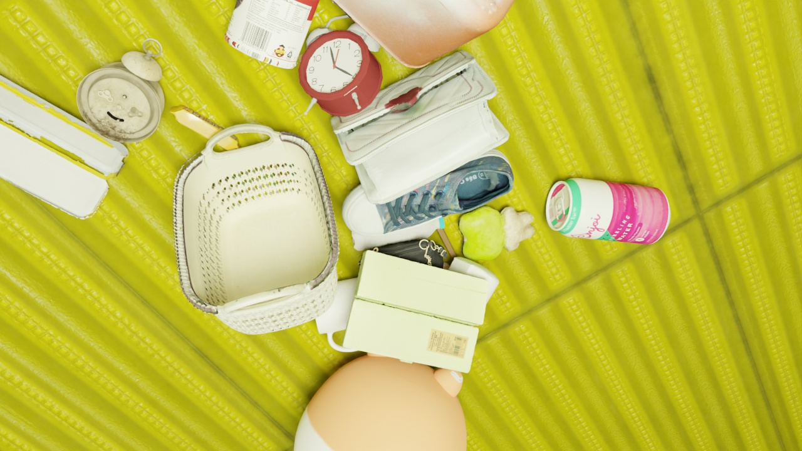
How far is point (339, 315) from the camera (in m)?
0.837
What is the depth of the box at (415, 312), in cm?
78.3
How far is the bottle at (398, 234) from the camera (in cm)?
84.4
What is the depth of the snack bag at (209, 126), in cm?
74.3
